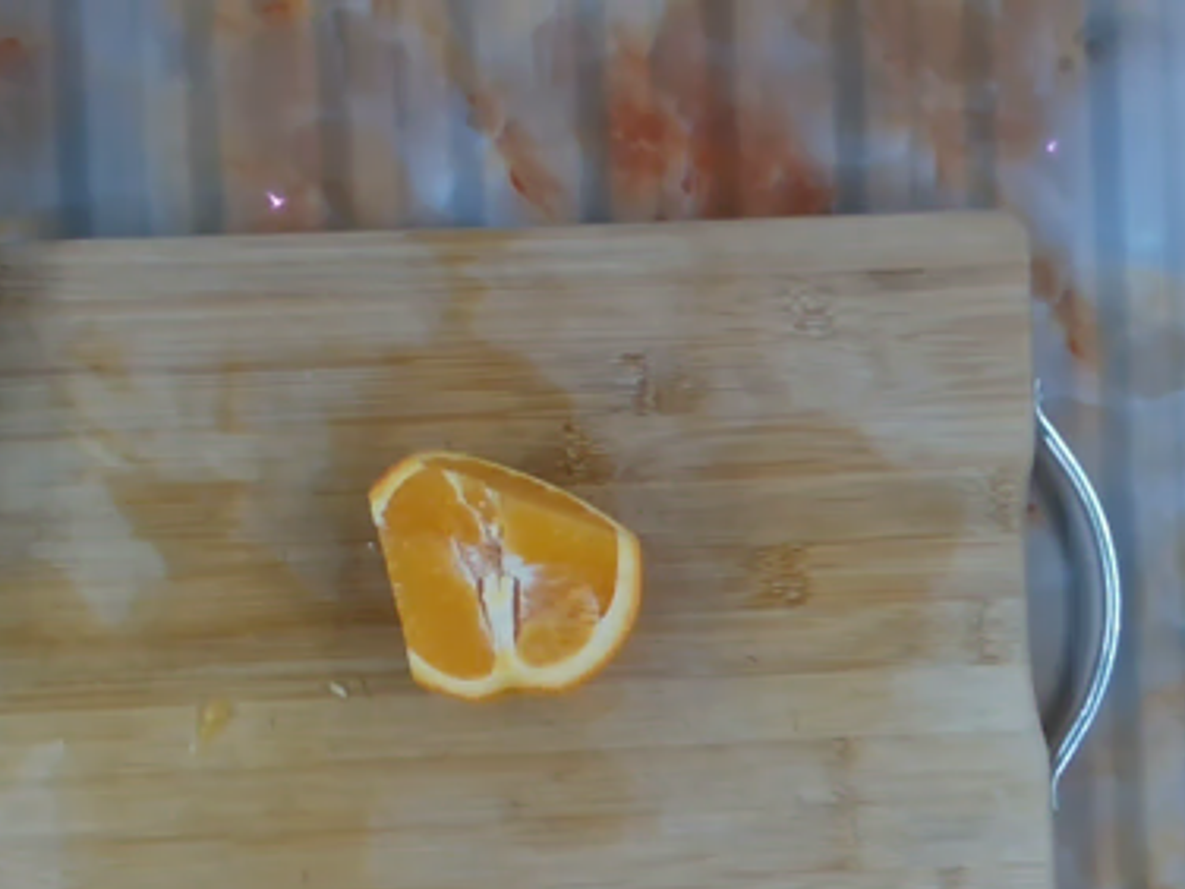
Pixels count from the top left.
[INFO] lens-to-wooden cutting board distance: 16.6 inches
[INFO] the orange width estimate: 2.7 inches
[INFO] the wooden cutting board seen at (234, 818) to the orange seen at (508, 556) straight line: 4.7 inches
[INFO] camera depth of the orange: 15.2 inches
